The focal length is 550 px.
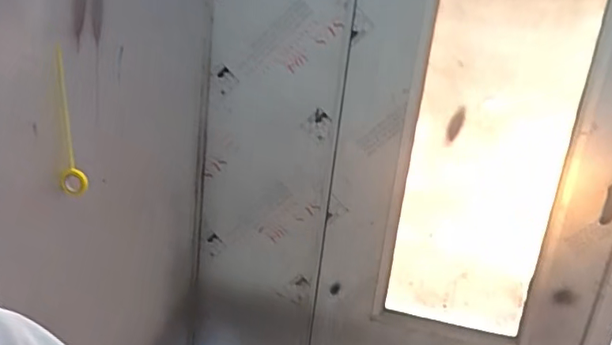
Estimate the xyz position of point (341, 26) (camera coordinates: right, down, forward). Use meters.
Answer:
(0.094, -0.389, 1.474)

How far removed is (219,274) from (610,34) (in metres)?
1.62

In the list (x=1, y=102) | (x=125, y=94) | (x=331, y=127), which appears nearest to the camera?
(x=1, y=102)

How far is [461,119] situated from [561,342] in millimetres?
812

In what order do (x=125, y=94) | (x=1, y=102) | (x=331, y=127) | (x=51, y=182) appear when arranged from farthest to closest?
(x=331, y=127), (x=125, y=94), (x=51, y=182), (x=1, y=102)

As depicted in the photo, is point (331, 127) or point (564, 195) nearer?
point (331, 127)

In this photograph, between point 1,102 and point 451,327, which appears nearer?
point 1,102

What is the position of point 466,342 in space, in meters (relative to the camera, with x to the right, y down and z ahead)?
(0.562, 0.596, 1.941)

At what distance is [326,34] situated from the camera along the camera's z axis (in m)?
1.46

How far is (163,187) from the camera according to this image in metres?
1.38

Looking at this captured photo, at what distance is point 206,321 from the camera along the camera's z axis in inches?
79.05

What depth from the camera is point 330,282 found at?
1.92 meters

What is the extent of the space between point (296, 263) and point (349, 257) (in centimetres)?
18.2

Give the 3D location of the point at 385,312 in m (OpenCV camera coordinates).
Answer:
(0.282, 0.496, 1.962)

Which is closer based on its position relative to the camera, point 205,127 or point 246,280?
point 205,127

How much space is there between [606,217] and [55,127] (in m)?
1.66

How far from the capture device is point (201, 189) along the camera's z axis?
1.73 meters

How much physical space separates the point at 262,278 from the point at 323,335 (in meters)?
0.31

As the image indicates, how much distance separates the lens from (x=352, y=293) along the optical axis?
76.28 inches

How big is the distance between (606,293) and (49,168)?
167.9 centimetres

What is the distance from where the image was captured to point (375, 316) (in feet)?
6.45

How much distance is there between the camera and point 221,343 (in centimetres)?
203.1

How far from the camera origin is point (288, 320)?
6.455 feet
